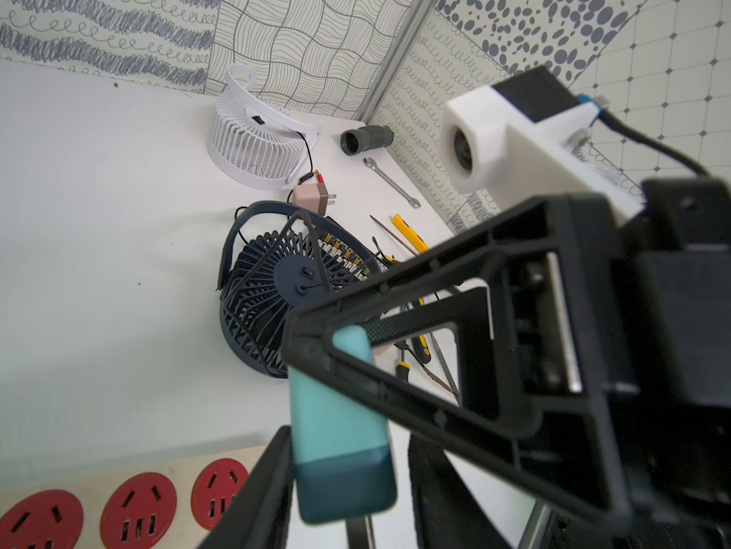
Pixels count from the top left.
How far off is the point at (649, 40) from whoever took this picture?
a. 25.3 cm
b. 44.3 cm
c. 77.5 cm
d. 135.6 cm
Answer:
b
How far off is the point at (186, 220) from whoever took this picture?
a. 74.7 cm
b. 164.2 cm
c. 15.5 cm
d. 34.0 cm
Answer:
d
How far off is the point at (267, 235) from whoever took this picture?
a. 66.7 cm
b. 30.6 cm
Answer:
b
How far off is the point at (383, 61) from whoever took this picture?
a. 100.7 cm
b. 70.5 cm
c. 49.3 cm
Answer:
b
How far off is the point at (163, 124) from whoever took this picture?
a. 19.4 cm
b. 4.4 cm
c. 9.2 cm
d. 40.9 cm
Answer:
d
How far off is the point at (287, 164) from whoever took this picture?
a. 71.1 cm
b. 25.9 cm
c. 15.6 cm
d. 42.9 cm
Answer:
d
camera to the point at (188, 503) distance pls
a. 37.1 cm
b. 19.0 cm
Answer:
b
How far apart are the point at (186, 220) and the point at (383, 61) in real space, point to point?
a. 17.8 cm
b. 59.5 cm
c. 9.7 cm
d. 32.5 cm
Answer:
b
